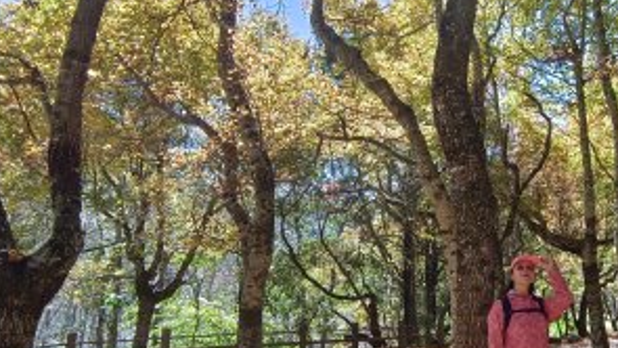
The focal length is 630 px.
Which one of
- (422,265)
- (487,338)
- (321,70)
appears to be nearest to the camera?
(487,338)

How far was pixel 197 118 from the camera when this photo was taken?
870 centimetres

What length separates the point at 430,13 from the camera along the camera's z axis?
14562mm

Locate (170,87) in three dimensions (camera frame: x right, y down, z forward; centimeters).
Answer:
(-194, -128, 983)

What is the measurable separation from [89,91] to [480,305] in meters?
11.0

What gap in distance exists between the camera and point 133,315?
26553 millimetres

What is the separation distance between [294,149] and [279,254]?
10157 millimetres

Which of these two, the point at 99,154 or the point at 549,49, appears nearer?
the point at 549,49

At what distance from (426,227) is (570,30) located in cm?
761

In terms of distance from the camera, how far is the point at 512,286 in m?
4.91

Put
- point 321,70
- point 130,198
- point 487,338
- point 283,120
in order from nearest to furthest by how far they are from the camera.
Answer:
point 487,338 → point 283,120 → point 321,70 → point 130,198

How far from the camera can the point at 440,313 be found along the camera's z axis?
23677 mm

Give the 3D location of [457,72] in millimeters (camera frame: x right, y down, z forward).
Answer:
(1141, -779, 4731)

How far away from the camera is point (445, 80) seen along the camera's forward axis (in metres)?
4.71

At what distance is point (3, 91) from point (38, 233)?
11.1m

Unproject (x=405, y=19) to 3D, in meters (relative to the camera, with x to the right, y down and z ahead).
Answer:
(2.28, -3.62, 14.67)

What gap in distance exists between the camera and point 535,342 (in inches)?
180

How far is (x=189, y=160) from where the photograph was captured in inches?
469

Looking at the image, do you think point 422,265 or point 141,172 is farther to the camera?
point 422,265

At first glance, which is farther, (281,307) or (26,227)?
(281,307)

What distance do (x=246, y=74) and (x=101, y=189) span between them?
13121 millimetres

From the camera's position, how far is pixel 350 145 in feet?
55.1

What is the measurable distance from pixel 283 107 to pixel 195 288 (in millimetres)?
26344
